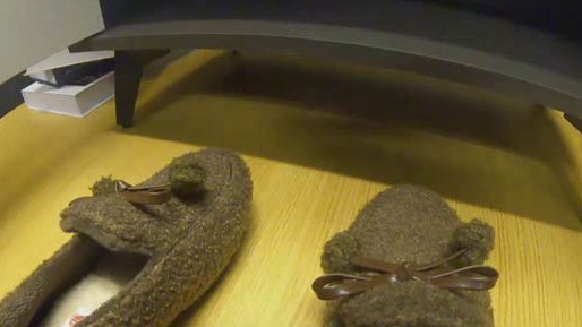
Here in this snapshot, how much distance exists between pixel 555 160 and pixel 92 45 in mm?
465

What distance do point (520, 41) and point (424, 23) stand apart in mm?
90

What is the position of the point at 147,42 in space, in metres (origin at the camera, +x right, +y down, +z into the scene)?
(-0.109, -0.111, 0.253)

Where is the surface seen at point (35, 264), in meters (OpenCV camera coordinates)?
(-0.184, 0.073, 0.203)

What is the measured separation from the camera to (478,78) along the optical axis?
0.613ft

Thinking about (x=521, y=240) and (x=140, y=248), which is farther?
(x=521, y=240)

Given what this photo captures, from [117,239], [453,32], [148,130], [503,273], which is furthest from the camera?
[148,130]

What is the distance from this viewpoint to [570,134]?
0.360 metres

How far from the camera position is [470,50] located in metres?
0.211

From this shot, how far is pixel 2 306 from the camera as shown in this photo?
0.366 feet

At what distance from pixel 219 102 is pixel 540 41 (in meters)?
0.339

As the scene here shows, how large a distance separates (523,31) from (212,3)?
319 mm

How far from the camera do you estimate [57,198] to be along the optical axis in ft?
0.856

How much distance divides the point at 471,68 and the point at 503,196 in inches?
5.52

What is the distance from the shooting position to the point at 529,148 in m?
0.324

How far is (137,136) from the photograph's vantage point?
13.08 inches

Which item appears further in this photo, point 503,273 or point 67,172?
point 67,172

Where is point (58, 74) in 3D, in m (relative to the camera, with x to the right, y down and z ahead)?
(-0.298, -0.145, 0.388)

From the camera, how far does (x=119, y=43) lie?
0.262m

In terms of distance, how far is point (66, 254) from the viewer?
15.4cm

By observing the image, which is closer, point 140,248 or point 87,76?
point 140,248

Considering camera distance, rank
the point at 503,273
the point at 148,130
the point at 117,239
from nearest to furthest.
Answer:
1. the point at 117,239
2. the point at 503,273
3. the point at 148,130

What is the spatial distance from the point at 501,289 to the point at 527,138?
0.764ft
